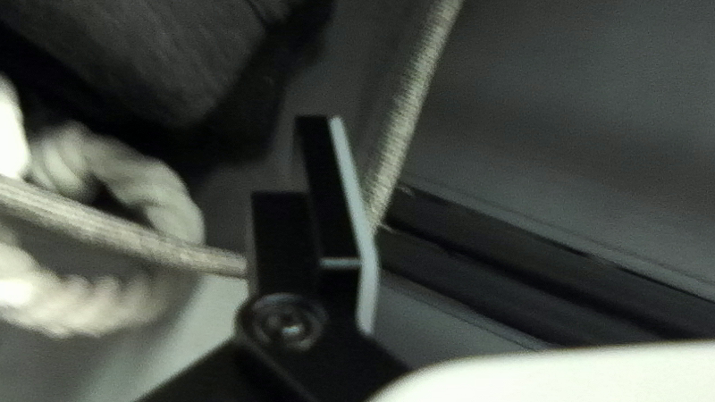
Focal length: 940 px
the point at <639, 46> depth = 0.472 m
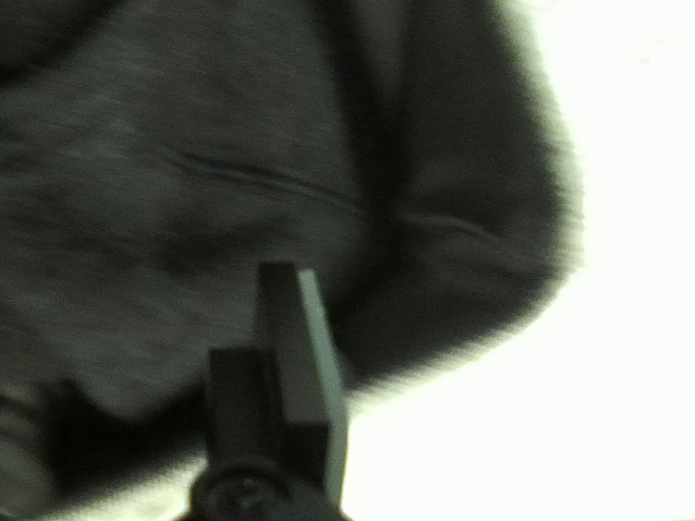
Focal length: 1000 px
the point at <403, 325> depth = 0.240 m
